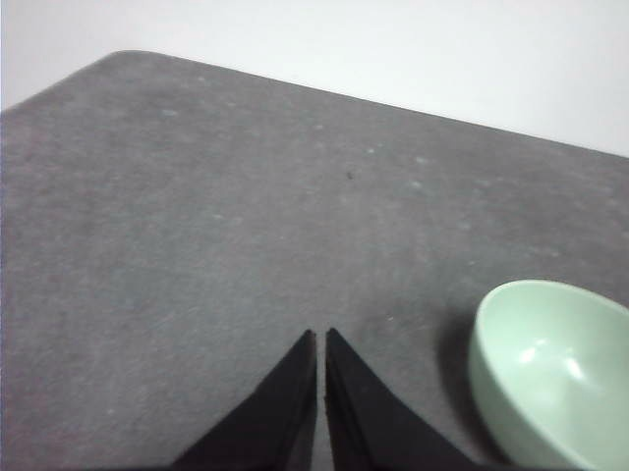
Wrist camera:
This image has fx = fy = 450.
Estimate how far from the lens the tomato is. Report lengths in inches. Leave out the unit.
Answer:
not visible
green bowl visible?
Answer:
yes
I'd like to know the distance between the point at (588, 96) and the point at (453, 174). Report lengths in inches. Leave out the unit.
Answer:
13.1
Camera-to-point at (143, 248) range (inches)? Leave out the unit.
Answer:
12.5
